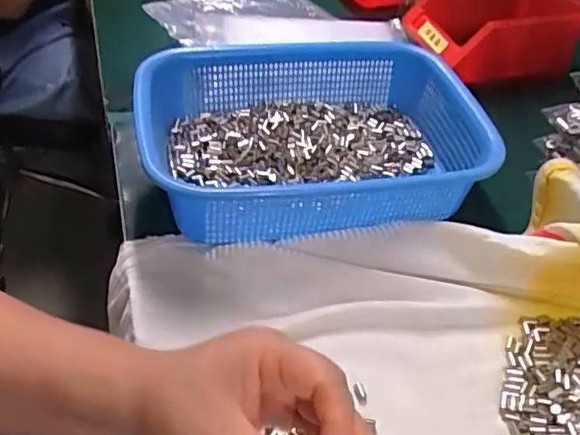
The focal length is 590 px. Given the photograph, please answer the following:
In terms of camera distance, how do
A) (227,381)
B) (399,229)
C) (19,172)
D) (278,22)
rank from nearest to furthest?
(227,381), (399,229), (278,22), (19,172)

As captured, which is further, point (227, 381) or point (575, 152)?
point (575, 152)

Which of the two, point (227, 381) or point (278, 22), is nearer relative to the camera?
point (227, 381)

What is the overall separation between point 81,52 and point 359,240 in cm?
83.9

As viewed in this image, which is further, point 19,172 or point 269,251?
point 19,172

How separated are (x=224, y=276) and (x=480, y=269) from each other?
19.3cm

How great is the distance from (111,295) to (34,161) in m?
1.098

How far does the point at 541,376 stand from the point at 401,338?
0.100 m

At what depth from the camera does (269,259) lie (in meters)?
0.456

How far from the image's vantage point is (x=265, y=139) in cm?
53.6

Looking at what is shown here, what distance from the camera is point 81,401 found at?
0.287m

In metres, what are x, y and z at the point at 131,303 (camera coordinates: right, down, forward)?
(-0.114, 0.062, 0.437)

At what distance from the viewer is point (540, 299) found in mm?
452

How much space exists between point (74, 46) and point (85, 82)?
0.211ft

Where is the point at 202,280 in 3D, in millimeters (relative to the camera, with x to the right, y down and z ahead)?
(-66, 47, 450)

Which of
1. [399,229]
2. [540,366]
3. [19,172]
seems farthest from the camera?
[19,172]

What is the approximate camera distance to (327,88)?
1.947ft

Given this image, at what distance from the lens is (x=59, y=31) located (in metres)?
1.096

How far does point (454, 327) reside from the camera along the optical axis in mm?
436

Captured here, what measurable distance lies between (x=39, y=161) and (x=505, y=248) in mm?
1250

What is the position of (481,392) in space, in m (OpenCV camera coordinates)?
(0.129, 0.119, 0.395)

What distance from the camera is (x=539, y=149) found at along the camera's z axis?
1.675ft

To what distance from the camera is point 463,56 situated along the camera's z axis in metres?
0.639
